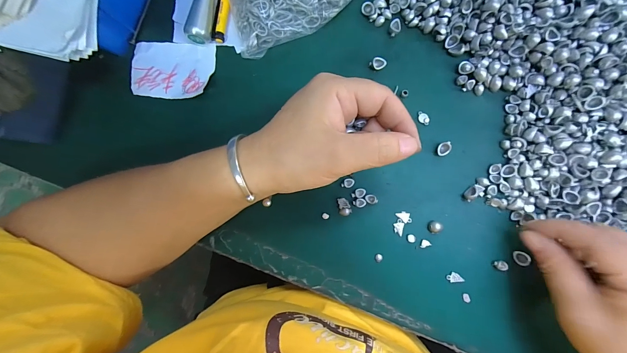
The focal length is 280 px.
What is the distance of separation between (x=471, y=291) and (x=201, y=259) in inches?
13.52

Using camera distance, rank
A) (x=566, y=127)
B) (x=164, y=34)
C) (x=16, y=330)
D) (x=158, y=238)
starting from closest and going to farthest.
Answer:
(x=16, y=330) < (x=158, y=238) < (x=566, y=127) < (x=164, y=34)

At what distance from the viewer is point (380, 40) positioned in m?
0.248

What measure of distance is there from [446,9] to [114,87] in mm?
303

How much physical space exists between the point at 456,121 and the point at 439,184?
2.25 inches

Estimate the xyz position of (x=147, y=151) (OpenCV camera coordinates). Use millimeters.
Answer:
(-154, -23, 260)

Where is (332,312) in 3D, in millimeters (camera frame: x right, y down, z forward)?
(16, 118, 243)

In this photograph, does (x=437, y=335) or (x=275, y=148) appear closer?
(x=275, y=148)

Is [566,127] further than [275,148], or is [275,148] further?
[566,127]

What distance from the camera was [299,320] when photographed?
195 mm

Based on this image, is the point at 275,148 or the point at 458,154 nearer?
the point at 275,148

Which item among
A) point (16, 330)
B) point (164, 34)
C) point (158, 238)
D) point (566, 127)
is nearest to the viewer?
point (16, 330)

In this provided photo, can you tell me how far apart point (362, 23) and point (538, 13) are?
0.462 feet

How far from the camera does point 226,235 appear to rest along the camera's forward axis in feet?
0.830

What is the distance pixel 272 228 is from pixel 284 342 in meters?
0.095

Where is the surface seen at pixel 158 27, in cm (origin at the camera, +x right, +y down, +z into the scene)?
(-15.3, -14.6, 27.5)

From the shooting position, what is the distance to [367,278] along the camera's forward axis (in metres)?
0.241

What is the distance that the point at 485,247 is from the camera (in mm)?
236

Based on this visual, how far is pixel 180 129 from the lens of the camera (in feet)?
0.845

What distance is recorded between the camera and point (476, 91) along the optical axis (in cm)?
24.0

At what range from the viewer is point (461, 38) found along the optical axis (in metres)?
0.239

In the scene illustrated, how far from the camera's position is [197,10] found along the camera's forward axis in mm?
241

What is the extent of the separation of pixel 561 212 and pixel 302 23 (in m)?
0.270
